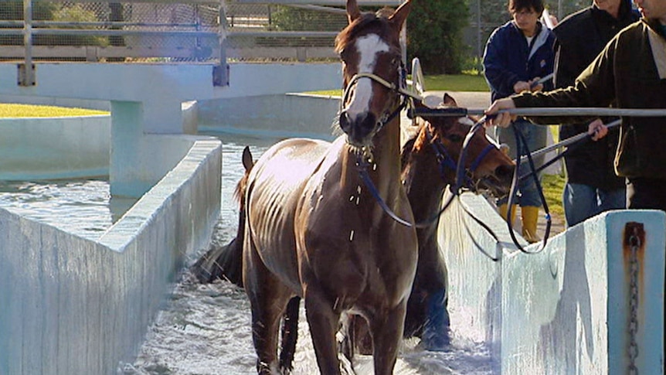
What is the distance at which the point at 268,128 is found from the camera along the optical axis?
53.6m

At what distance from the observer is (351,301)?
1136 centimetres

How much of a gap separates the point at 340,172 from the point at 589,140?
258cm

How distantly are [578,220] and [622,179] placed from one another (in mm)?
415

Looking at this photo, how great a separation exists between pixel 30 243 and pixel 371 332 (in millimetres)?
3041

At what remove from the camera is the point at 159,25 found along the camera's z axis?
126 ft

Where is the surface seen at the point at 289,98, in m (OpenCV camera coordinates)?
(-0.93, -1.90, 51.73)

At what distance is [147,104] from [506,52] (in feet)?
54.8

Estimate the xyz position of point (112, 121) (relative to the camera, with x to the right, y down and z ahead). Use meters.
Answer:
(-3.18, -0.96, 34.90)

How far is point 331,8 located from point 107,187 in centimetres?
527

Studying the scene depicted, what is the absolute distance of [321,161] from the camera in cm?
1258

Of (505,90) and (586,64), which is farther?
(505,90)

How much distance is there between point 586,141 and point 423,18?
2218 inches

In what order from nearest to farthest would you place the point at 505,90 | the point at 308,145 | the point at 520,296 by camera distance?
the point at 520,296 → the point at 308,145 → the point at 505,90

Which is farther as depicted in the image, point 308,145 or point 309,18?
point 309,18

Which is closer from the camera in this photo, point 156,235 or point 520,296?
point 520,296

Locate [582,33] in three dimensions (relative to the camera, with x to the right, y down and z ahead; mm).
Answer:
(1445, -889, 14009)

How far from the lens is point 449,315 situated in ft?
56.1

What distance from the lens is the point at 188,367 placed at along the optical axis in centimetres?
1528

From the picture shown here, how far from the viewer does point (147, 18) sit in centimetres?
4212

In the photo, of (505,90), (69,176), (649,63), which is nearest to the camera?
(649,63)

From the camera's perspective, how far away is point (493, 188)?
13.9 meters

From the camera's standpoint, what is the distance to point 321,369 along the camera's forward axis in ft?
37.7
